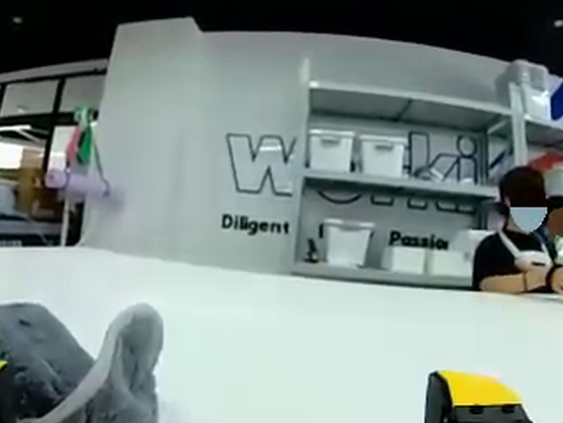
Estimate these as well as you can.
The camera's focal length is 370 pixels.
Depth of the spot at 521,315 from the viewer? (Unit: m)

I'd estimate 0.674 metres.

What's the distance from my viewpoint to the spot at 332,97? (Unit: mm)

Maybe 2408 millimetres.

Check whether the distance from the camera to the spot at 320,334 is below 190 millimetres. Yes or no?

no

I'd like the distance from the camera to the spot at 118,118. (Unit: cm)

That's 280.7 centimetres.

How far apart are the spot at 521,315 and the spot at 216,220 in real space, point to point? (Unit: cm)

Around 242.1 centimetres.

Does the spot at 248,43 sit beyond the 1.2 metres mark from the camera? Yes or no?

yes

